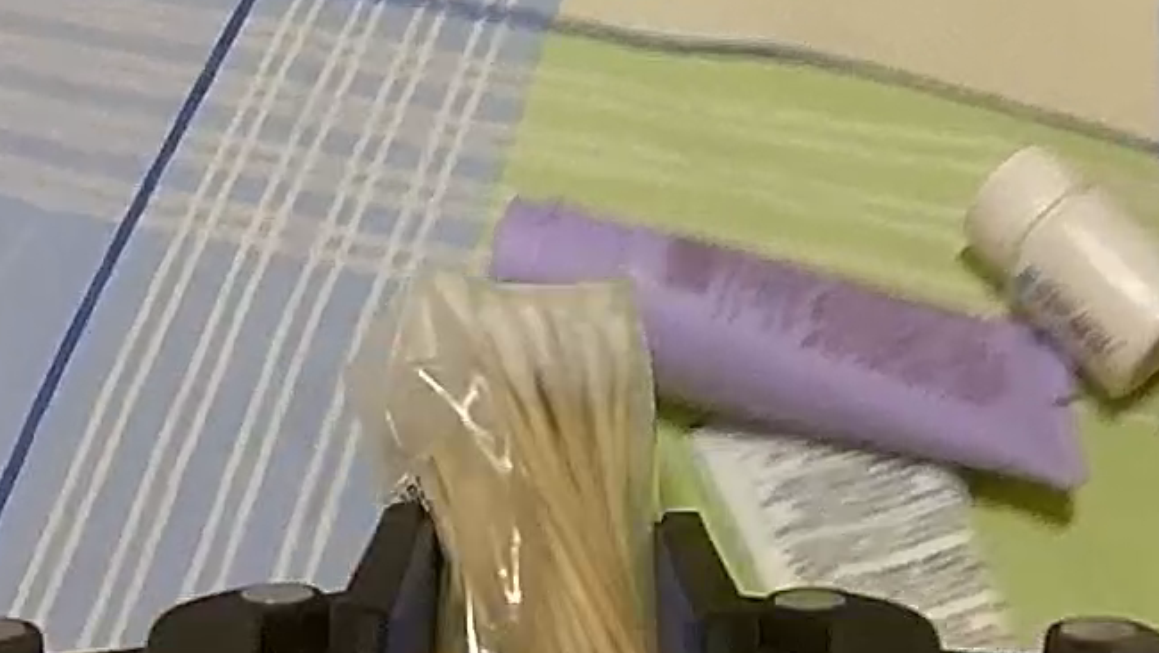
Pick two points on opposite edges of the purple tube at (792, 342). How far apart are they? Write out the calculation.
Real span ≈ 2.9 cm
Endpoints: (771, 426), (811, 269)
Span in pixels = sqrt((811 - 771)^2 + (426 - 269)^2) = 162 px
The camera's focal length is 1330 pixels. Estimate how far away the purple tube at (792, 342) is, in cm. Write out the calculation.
Depth = focal length * real span / span in pixels = 1330 * 2.9 / 162 = 23.8 cm
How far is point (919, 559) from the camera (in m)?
0.212
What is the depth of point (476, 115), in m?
0.287
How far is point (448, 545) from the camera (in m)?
0.140
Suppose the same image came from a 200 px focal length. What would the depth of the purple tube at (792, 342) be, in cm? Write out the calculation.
Depth = focal length * real span / span in pixels = 200 * 2.9 / 162 = 3.6 cm
